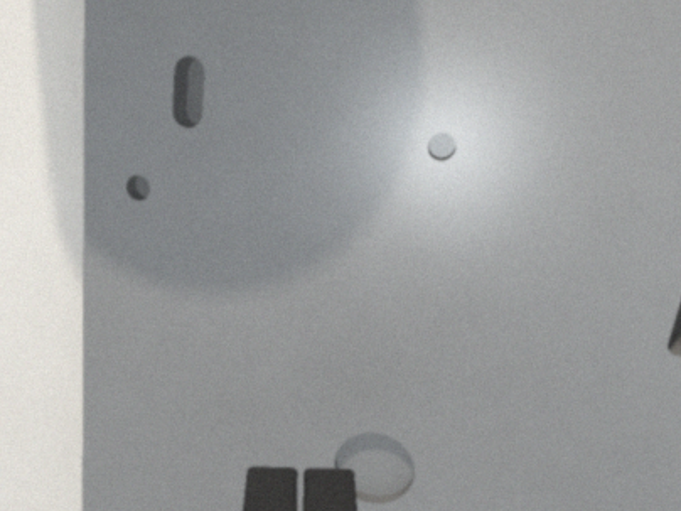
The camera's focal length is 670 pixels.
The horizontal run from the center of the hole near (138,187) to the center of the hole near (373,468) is 3.2 inches.
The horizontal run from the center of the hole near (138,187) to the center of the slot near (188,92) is 0.9 inches.
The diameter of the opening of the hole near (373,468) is 0.7 inches.
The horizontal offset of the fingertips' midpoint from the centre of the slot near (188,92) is 3.1 inches.
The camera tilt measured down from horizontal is 74 degrees.
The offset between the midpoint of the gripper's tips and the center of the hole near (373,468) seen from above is 0.5 inches.
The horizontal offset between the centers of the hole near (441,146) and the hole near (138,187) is 2.5 inches.
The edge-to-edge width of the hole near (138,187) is 0.2 inches.
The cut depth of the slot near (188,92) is 0.3 inches.
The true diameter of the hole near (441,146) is 0.2 inches.
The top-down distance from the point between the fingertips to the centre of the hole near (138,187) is 2.6 inches.
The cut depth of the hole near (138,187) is 0.2 inches.
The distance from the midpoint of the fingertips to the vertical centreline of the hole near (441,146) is 2.6 inches.
